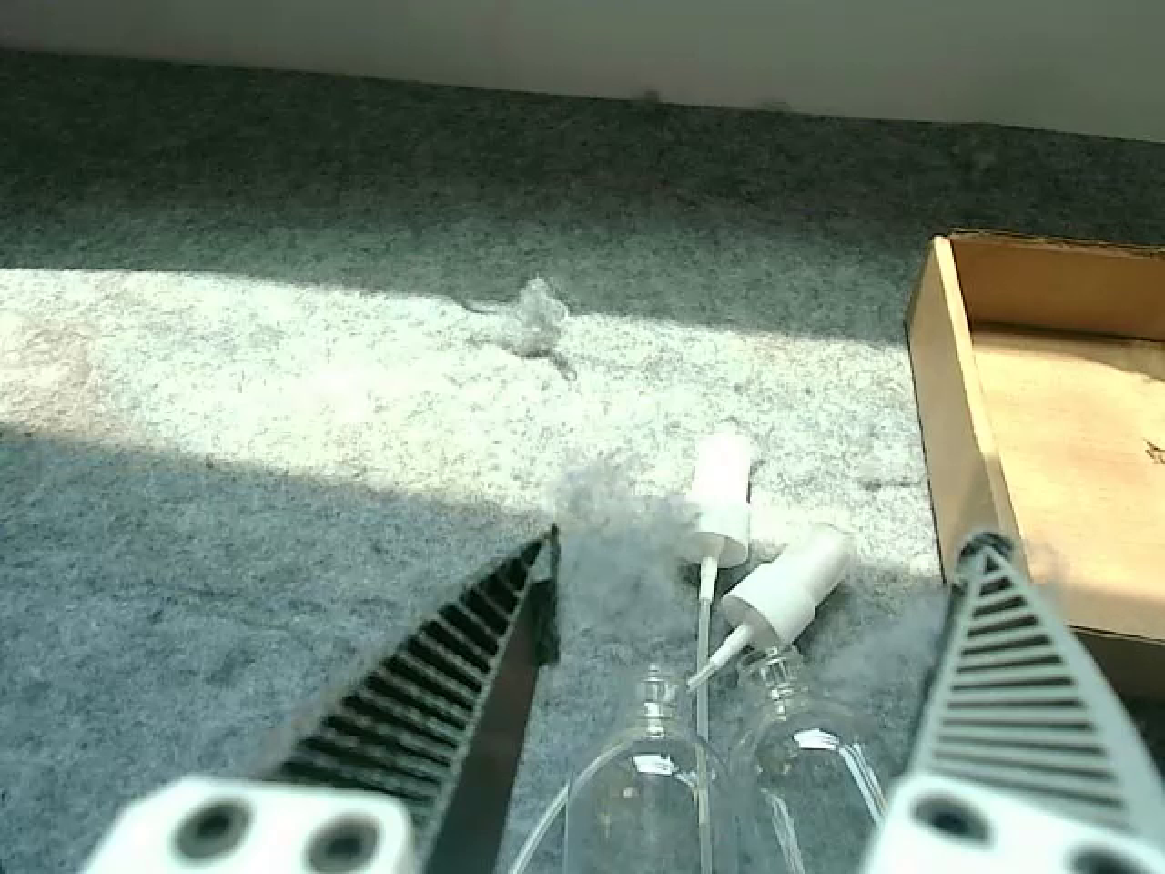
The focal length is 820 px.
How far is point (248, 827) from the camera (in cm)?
7.4
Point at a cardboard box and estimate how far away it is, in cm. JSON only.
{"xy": [1038, 335], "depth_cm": 31.9}
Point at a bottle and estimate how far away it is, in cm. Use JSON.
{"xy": [803, 769], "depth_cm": 21.4}
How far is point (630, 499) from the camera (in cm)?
27.7
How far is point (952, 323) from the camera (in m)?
0.270
